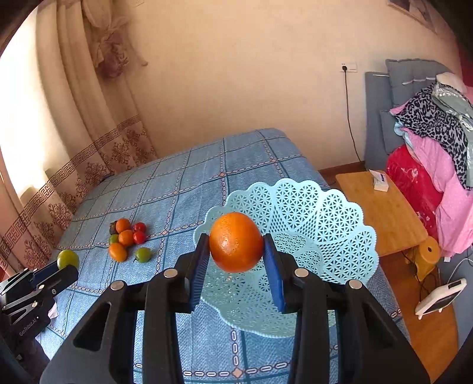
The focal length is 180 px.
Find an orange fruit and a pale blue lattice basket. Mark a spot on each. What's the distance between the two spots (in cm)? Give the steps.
Orange fruit: pixel (235, 239), depth ≈ 10.8 cm
Pale blue lattice basket: pixel (312, 224), depth ≈ 24.9 cm
Gap in the image plane ≈ 11.7 cm
Depth gap = 24.9 - 10.8 = 14.1 cm
Total distance = √(gap in the image plane² + depth gap²) = √(11.7² + 14.1²) = 18.3 cm
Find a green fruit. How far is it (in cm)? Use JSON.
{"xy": [142, 253], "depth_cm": 28.1}
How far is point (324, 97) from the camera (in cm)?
105.3
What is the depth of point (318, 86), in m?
1.010
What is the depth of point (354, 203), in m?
0.202
